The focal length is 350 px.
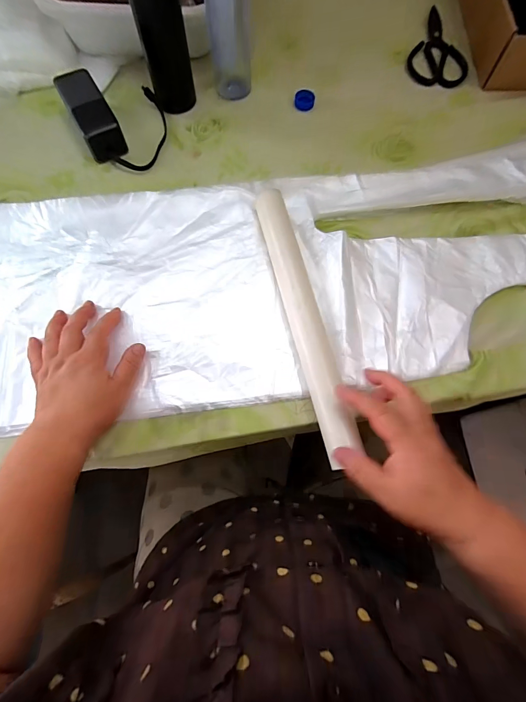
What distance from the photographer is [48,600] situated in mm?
307

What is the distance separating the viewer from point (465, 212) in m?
0.492

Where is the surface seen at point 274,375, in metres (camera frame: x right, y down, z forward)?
(0.014, 0.030, 0.420)

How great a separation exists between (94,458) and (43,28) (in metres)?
0.660

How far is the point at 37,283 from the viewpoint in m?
0.450

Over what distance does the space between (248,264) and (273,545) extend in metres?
0.326

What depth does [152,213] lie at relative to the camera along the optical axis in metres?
0.479

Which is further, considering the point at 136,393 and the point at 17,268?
the point at 17,268

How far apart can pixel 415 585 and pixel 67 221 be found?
55.6 cm

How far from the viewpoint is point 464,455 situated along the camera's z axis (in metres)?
1.044

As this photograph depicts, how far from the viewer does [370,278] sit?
1.495ft

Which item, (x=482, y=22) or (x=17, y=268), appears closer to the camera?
(x=17, y=268)

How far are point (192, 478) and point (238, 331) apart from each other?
21.6 centimetres

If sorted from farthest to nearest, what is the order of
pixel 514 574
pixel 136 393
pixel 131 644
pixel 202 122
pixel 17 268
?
pixel 202 122
pixel 17 268
pixel 136 393
pixel 514 574
pixel 131 644

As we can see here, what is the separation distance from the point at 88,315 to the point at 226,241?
199 millimetres

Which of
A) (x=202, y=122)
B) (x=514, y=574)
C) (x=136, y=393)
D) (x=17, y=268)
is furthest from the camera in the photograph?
(x=202, y=122)

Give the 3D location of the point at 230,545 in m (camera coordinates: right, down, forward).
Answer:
(-0.032, 0.191, 0.343)

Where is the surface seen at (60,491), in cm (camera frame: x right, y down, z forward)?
(-19.1, 13.3, 32.9)

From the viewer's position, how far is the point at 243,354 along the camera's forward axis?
431mm

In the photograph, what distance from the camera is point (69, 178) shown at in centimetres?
51.3

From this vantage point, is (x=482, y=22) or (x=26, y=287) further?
(x=482, y=22)

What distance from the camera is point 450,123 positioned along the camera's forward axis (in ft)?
1.793

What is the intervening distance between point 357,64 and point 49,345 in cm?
64.6
